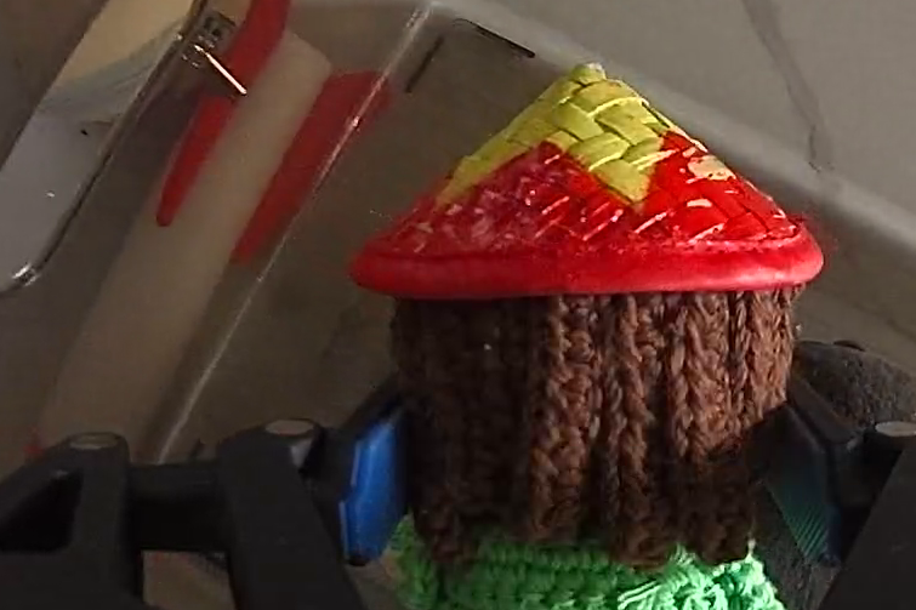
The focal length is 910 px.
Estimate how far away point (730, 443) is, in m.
0.105
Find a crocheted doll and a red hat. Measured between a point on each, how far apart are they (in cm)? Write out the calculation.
Crocheted doll: pixel (591, 292), depth ≈ 10.2 cm
Red hat: pixel (591, 194), depth ≈ 11.1 cm
Gap in the image plane ≈ 1.1 cm
Depth gap = 11.1 − 10.2 = 0.9 cm
Straight-line distance = √(gap in the image plane² + depth gap²) = √(1.1² + 0.9²) = 1.4 cm
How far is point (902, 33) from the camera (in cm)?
18.1
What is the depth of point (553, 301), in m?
0.102
